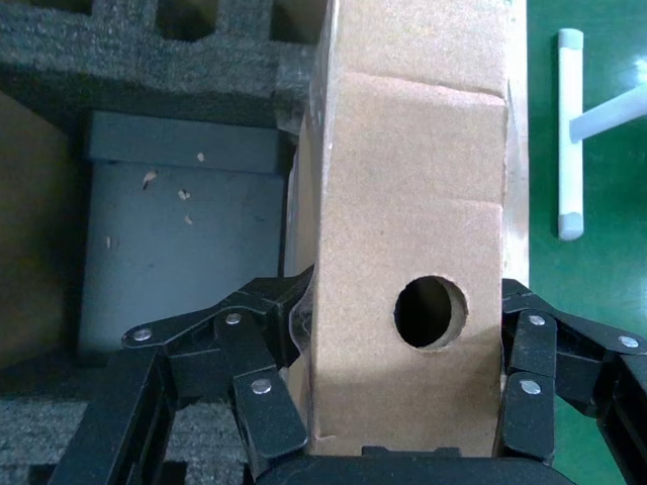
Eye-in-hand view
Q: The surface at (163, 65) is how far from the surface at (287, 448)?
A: 31.2 centimeters.
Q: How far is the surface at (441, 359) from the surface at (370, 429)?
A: 2.5 centimeters.
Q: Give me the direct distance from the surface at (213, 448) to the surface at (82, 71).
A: 27.3 centimeters.
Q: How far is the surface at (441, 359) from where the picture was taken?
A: 11.1 centimeters.
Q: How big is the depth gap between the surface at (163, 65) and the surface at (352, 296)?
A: 21.2 centimeters.
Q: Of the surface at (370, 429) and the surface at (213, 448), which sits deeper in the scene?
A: The surface at (213, 448).
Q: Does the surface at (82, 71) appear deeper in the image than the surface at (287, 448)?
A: Yes.
